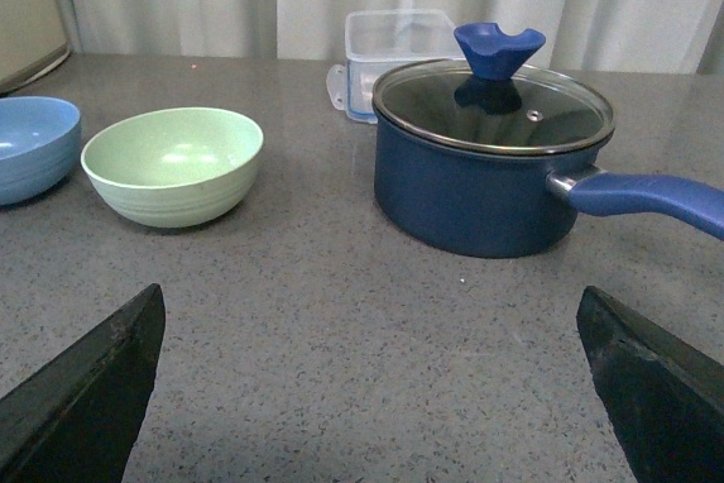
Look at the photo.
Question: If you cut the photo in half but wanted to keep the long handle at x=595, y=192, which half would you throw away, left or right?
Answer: left

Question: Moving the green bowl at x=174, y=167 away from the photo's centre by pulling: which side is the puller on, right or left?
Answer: left

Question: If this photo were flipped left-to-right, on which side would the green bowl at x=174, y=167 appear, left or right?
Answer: right

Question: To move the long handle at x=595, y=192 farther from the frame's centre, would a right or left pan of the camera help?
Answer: left

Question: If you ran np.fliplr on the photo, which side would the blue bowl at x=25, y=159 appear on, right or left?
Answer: right

